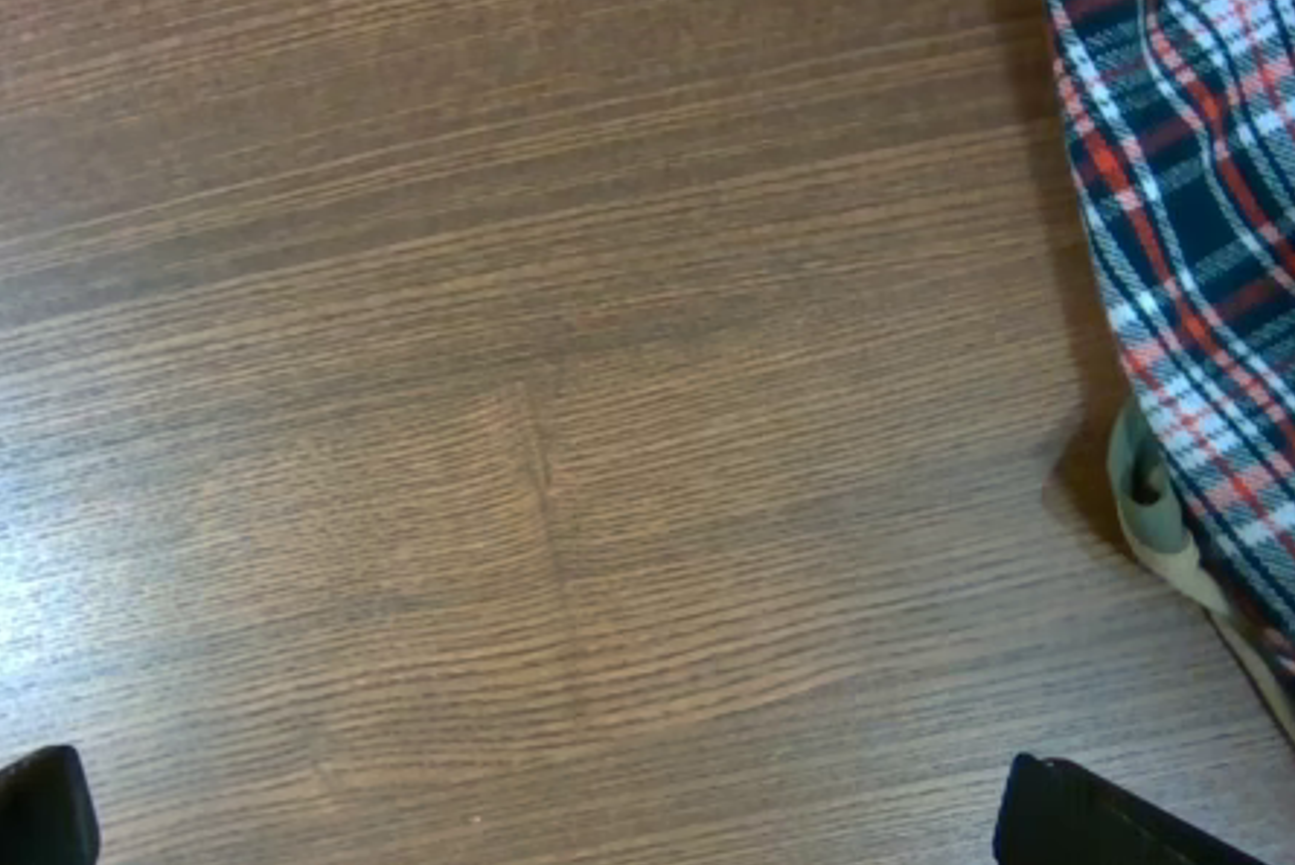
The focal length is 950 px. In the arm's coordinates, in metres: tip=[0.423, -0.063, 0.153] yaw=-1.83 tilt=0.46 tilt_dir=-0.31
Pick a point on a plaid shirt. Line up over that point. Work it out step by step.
Plaid shirt: pixel (1278, 59)
Spot straight below the gripper: (554, 601)
Offset right in the picture: about 0.188 m
Offset up in the picture: about 0.145 m
Picture right, in the arm's axes = (cos(yaw), sin(yaw)) = (cos(-1.83), sin(-1.83)) = (-0.256, -0.967)
Picture up, in the arm's axes = (-sin(yaw), cos(yaw)) = (0.967, -0.256)
Move = offset right * picture right + offset up * picture up = 0.188 * (-0.256, -0.967) + 0.145 * (0.967, -0.256) = (0.092, -0.219) m
Target = tip + move = (0.423, -0.063) + (0.092, -0.219) = (0.515, -0.282) m
Distance to move = sqrt(0.092^2 + (-0.219)^2) = 0.238 m
Lined up already (within 0.02 m)? 0.238 >= 0.02, so no
